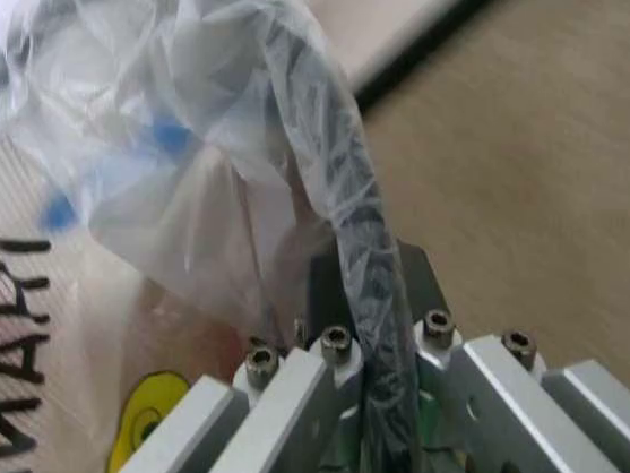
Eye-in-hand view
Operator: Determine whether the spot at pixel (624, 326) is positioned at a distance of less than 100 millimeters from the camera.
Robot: no
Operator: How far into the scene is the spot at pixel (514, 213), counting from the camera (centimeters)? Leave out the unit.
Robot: 37.1
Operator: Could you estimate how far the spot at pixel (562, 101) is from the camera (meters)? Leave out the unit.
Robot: 0.363
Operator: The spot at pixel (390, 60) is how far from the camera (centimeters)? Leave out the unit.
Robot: 46.2
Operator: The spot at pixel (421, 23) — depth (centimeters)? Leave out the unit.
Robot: 43.3
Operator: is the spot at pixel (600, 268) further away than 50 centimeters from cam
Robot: no
